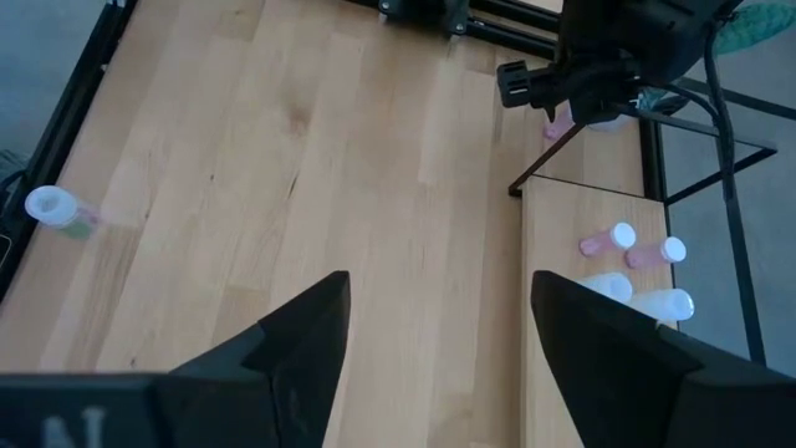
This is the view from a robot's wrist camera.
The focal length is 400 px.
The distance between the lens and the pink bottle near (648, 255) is 457 millimeters.
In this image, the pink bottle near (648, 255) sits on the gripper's right.
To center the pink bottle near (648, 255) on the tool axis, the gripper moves 278 millimeters right and 144 millimeters down.
